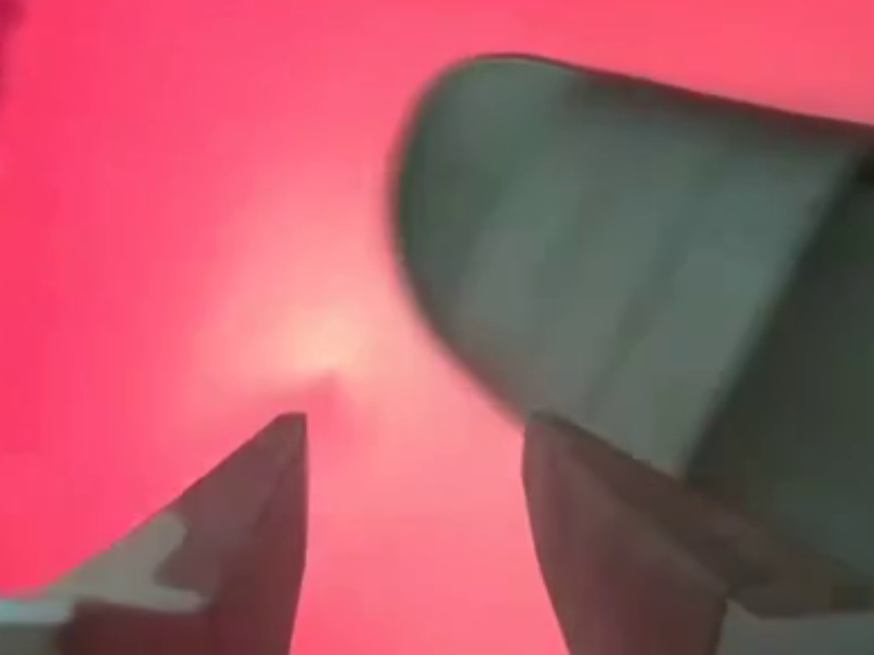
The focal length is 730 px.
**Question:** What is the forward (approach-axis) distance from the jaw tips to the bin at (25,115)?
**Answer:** 31 cm

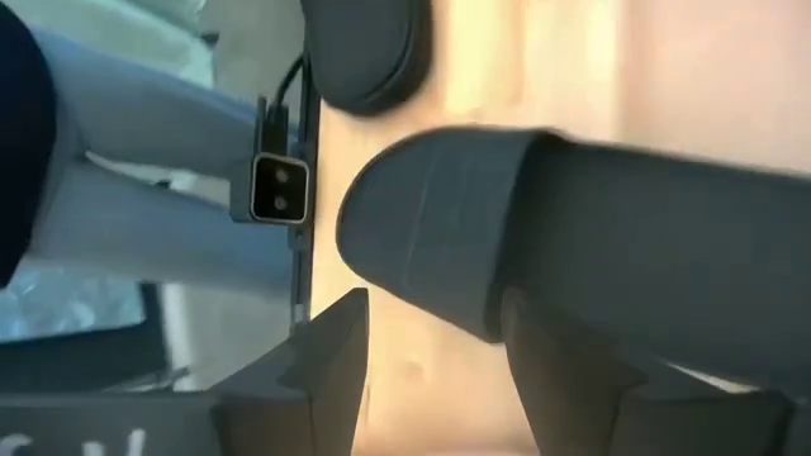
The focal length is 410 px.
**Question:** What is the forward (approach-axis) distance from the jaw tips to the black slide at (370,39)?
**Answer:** 17 cm

